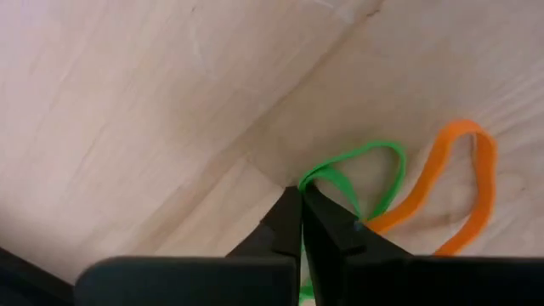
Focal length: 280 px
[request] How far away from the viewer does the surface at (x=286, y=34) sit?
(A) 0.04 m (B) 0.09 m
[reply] (B) 0.09 m
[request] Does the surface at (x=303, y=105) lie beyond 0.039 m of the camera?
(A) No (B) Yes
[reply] (B) Yes
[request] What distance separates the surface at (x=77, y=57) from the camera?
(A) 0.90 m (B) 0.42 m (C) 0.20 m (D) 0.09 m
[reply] (D) 0.09 m
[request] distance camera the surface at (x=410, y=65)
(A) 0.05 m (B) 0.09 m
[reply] (B) 0.09 m
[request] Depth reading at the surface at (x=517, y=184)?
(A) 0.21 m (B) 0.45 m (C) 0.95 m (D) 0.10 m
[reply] (D) 0.10 m
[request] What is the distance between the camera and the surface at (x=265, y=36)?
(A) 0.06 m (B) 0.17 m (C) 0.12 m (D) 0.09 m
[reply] (D) 0.09 m
